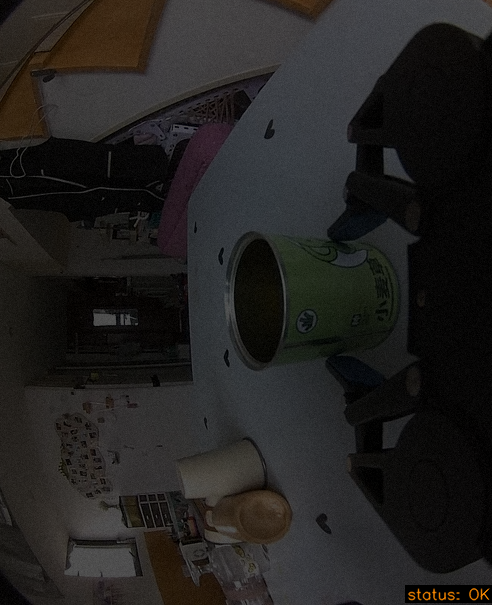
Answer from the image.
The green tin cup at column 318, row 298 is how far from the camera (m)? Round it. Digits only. 0.12
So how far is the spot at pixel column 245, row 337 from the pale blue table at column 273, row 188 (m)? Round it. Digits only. 0.20
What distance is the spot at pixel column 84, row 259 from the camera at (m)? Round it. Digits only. 2.03
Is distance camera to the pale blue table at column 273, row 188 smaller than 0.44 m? yep
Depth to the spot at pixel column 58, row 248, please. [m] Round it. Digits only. 1.62
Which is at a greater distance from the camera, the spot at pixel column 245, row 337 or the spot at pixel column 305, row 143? spot at pixel column 305, row 143
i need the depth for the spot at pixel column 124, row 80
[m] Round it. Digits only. 0.39
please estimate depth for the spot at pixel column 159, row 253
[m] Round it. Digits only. 2.29
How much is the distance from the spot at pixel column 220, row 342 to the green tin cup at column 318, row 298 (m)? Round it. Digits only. 0.35
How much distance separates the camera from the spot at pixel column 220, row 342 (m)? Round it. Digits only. 0.45
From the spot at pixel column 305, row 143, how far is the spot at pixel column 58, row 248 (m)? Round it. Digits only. 2.07
